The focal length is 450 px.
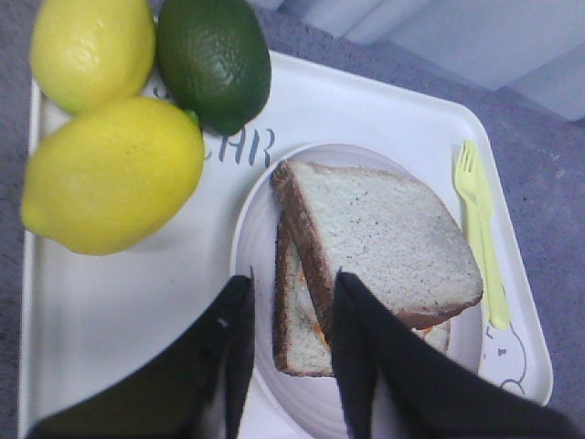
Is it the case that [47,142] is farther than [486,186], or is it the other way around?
[486,186]

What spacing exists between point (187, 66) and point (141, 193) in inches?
2.95

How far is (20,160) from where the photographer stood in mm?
224

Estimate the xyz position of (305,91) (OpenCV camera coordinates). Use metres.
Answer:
(0.009, -0.080, 0.336)

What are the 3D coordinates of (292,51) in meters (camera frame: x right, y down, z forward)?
(0.000, -0.113, 0.346)

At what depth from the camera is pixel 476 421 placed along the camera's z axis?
0.196 feet

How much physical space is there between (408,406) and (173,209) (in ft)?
0.547

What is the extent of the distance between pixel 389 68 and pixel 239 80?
210 millimetres

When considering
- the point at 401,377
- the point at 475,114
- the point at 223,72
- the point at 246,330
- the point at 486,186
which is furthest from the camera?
the point at 475,114

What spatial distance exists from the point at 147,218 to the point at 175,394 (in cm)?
14.4

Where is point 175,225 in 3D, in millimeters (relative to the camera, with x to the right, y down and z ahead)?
(-66, 15, 252)

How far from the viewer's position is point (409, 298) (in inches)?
9.89

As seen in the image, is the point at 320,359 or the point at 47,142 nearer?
the point at 47,142

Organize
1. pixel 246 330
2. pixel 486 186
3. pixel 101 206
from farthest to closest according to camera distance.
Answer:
1. pixel 486 186
2. pixel 101 206
3. pixel 246 330

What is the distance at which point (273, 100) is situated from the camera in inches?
12.52

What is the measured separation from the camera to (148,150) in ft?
0.643

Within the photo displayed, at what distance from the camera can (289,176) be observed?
10.24 inches

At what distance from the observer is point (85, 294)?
220mm

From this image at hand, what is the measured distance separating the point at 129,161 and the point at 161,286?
0.078 metres

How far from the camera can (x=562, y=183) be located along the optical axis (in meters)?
0.507

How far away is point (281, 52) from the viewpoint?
339 millimetres

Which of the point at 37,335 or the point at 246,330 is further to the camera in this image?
the point at 37,335

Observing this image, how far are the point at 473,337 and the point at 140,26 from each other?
289 millimetres
